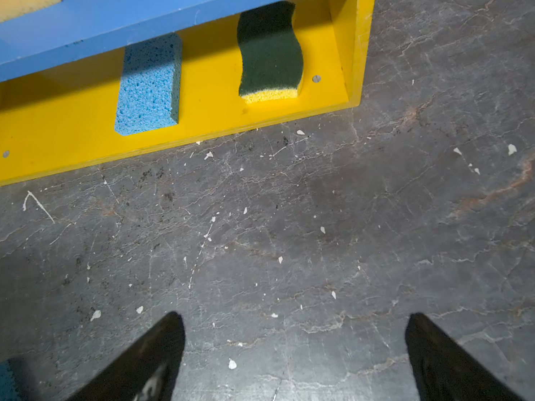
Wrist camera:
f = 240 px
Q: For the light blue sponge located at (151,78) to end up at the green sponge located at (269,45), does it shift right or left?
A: right
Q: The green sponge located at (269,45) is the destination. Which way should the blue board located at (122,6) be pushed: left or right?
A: right
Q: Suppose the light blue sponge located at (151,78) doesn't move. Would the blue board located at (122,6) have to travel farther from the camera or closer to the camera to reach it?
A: farther
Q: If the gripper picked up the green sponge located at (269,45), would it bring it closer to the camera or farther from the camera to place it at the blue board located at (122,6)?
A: closer
